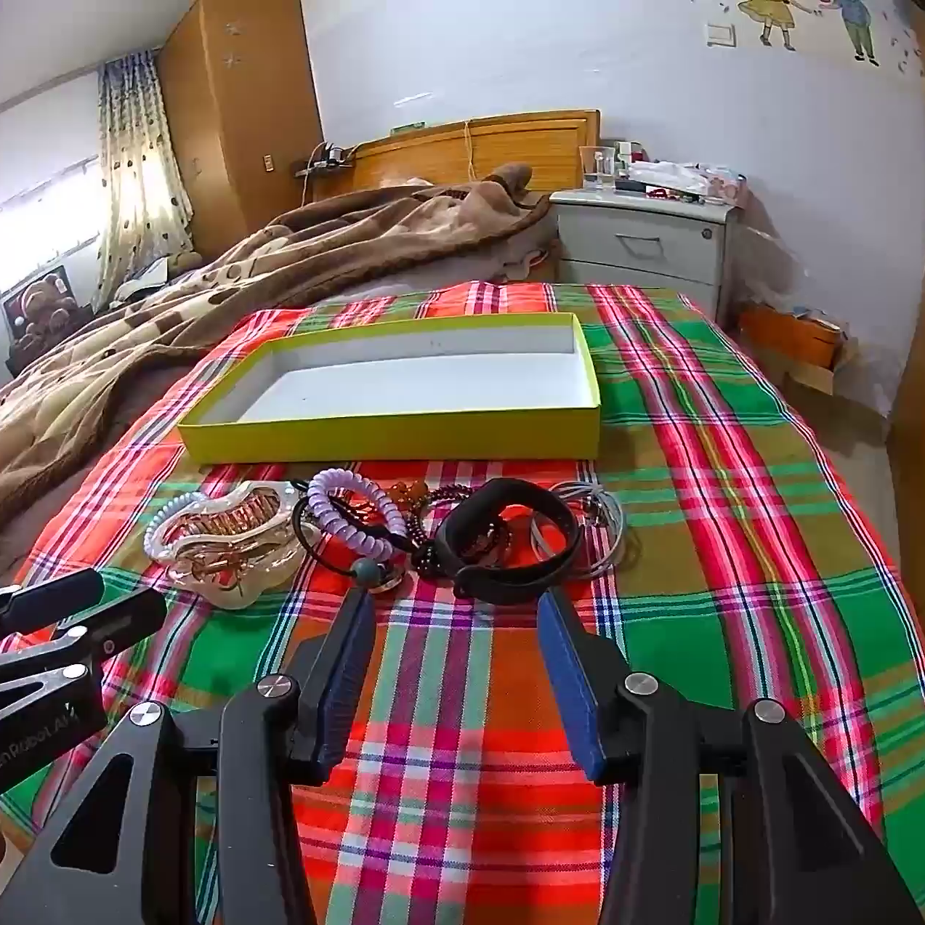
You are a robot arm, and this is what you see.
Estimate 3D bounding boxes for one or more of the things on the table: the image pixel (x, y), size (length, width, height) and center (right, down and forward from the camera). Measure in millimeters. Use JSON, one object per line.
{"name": "black wristband", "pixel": [461, 525], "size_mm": [58, 56, 23], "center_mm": [20, 35, 188]}
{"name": "purple coil hair tie", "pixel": [330, 520], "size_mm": [47, 38, 34], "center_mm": [-49, 23, 206]}

